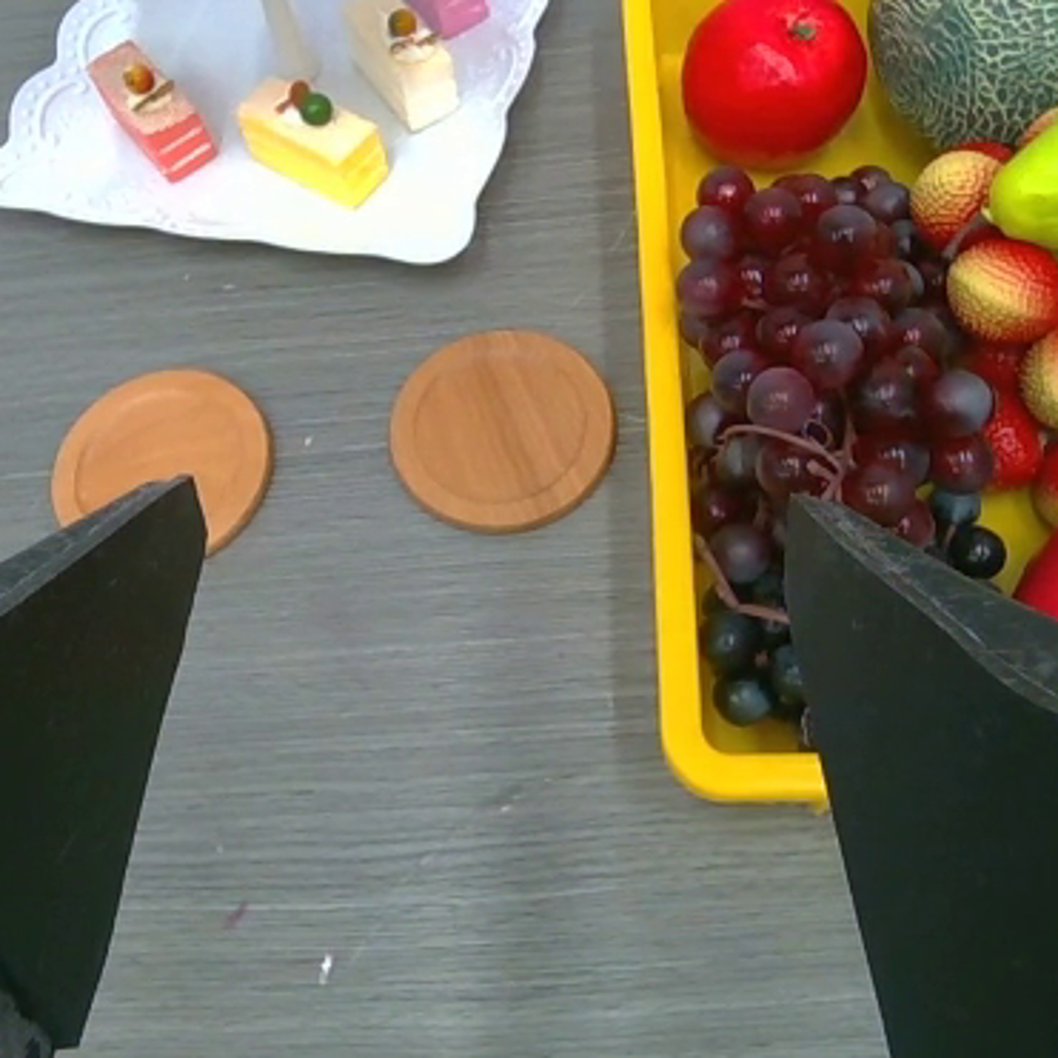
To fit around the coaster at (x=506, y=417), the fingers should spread 3.5 inches.
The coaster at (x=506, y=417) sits 17.5 inches from the camera.
